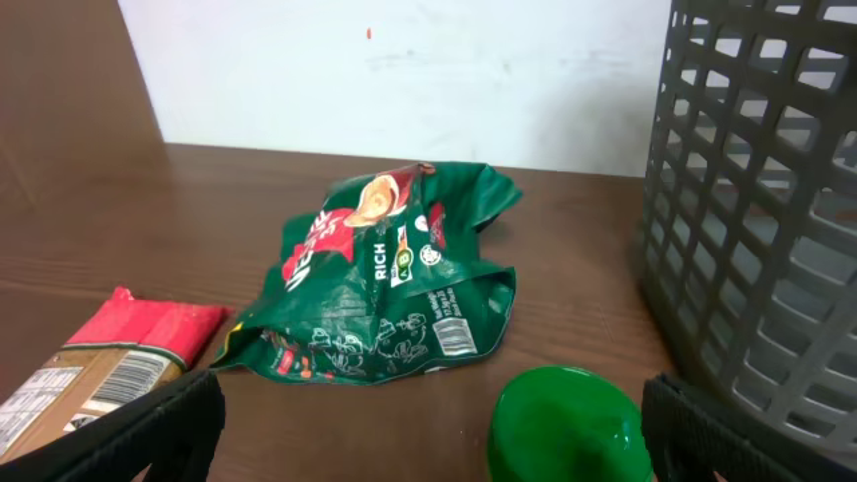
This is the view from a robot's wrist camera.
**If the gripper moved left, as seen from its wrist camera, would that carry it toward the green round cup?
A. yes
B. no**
B

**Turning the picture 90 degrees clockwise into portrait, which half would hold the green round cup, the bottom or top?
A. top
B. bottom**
B

